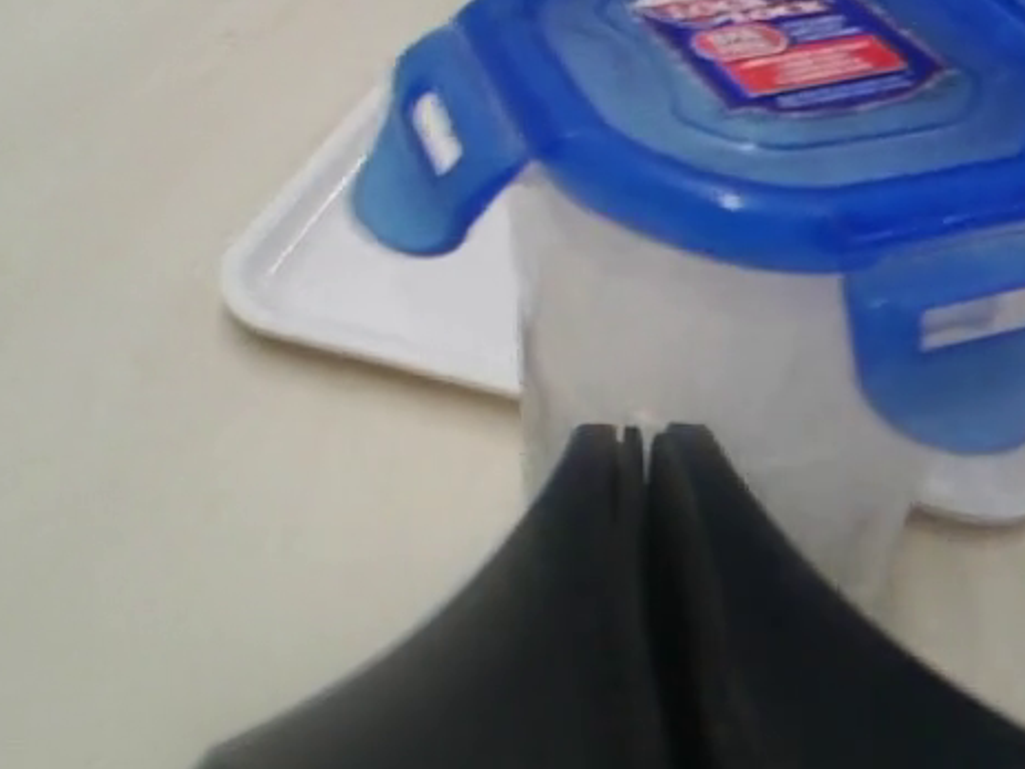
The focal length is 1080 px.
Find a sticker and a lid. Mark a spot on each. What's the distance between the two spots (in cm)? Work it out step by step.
Sticker: at (776, 43), depth: about 14.5 cm
Lid: at (776, 91), depth: about 13.4 cm
Offset in the image plane: about 0.8 cm
Depth offset = 14.5 - 13.4 = 1.1 cm
Distance = sqrt(offset in the image plane^2 + depth offset^2) = sqrt(0.8^2 + 1.1^2) = 1.4 cm
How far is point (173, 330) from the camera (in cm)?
32.0
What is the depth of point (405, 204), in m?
0.135
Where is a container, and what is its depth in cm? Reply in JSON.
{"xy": [800, 146], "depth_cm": 12.5}
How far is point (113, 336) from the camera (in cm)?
31.7
